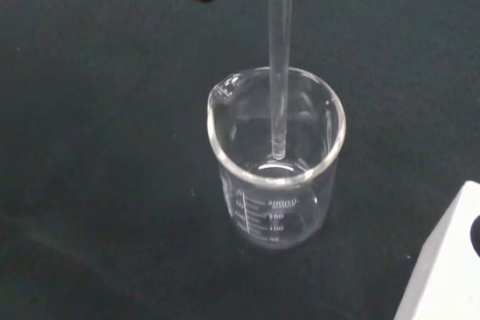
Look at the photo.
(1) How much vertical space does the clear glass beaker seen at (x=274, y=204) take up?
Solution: 3.9 inches
